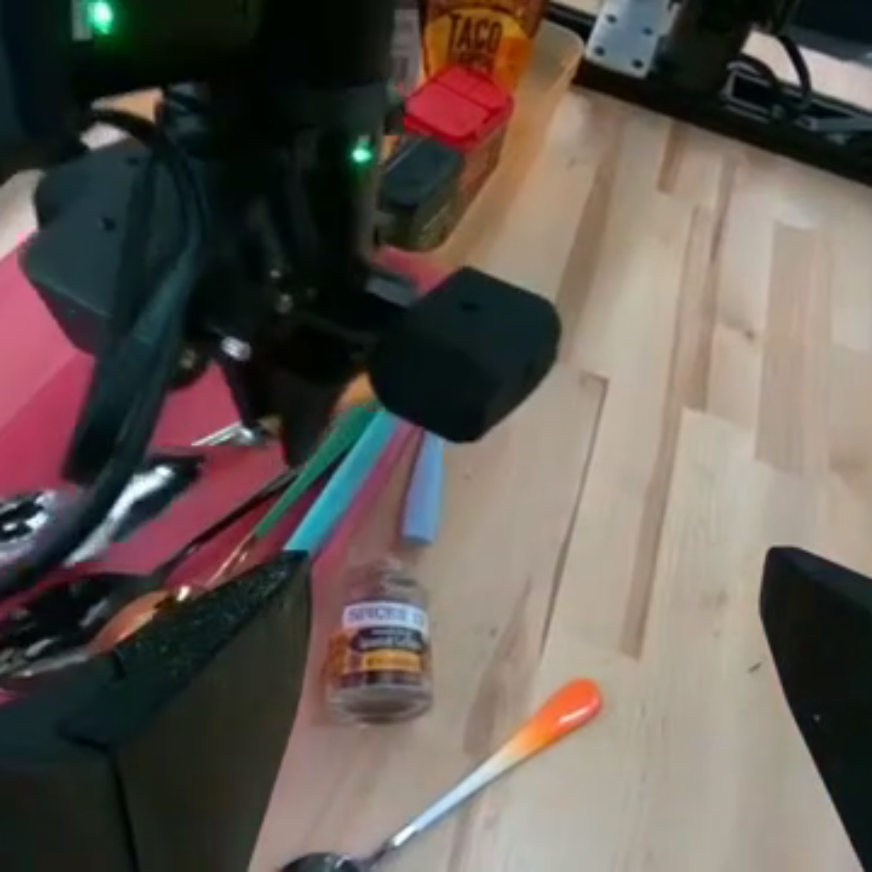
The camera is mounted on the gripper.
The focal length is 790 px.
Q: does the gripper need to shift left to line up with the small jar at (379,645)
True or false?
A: True
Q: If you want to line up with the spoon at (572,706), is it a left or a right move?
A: Right
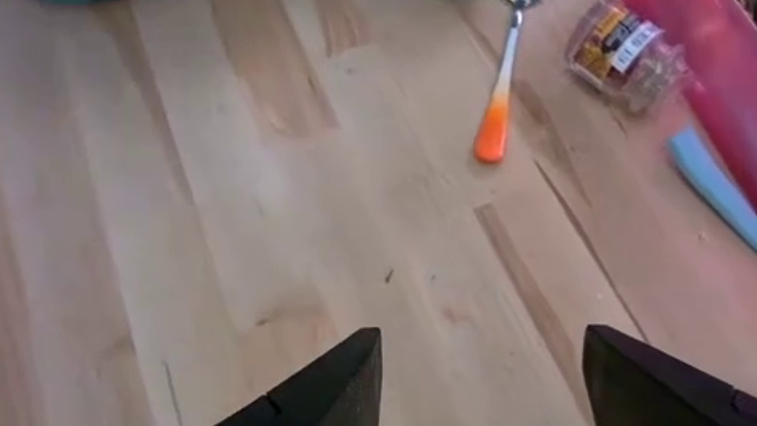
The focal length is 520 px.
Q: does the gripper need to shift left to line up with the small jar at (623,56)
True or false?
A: False
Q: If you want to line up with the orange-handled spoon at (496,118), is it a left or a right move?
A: Right
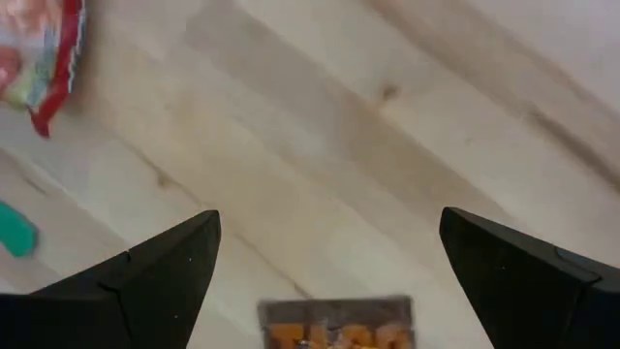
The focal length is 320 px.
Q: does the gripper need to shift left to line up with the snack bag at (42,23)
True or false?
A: True
